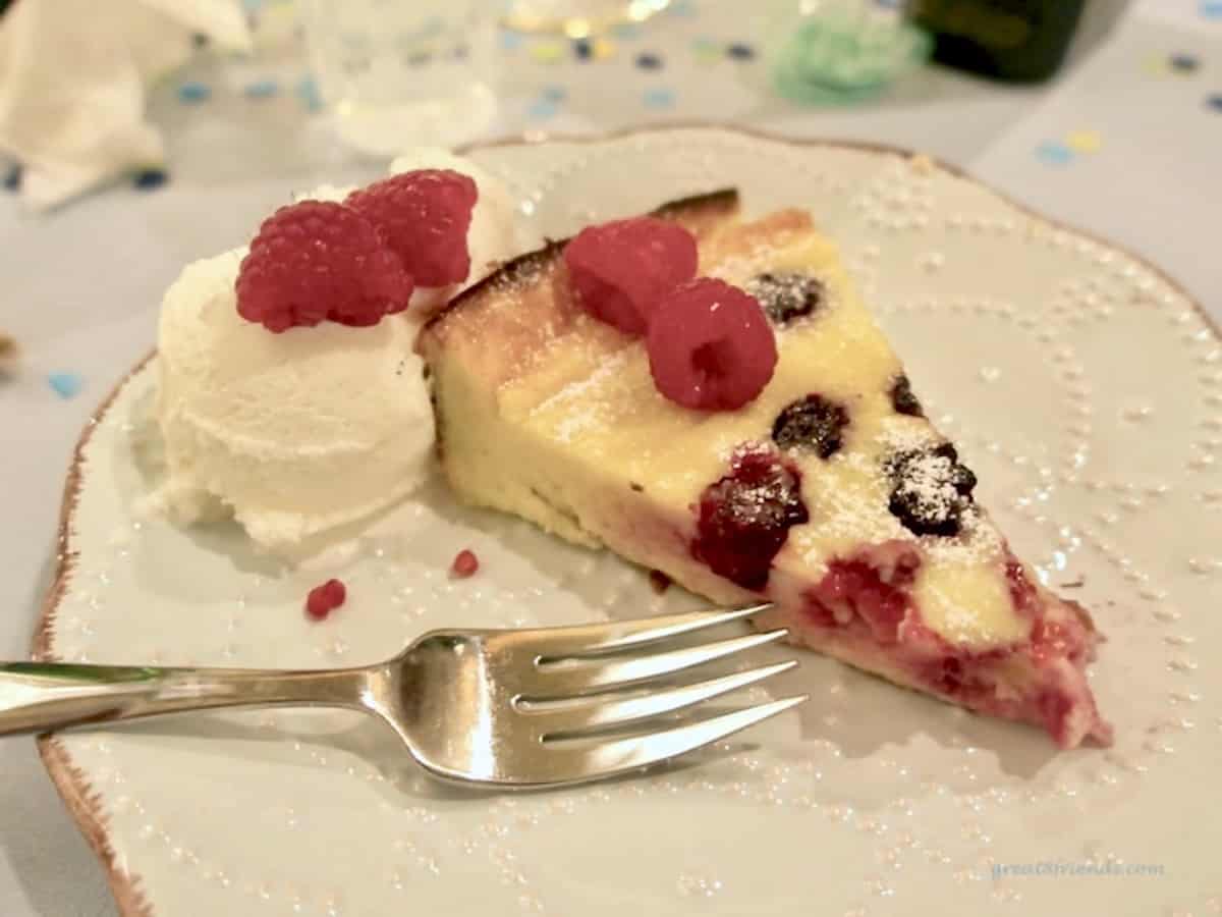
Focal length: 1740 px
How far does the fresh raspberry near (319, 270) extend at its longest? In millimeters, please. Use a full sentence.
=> The estimate for the length of the fresh raspberry near (319, 270) is 27 mm.
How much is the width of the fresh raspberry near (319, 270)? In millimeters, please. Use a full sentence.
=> The estimated width of the fresh raspberry near (319, 270) is 20 mm.
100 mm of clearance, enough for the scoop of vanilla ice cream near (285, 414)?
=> yes
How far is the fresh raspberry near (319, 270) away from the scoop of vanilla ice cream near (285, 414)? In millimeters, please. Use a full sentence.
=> The segment joining the fresh raspberry near (319, 270) and the scoop of vanilla ice cream near (285, 414) has a length of 26 mm.
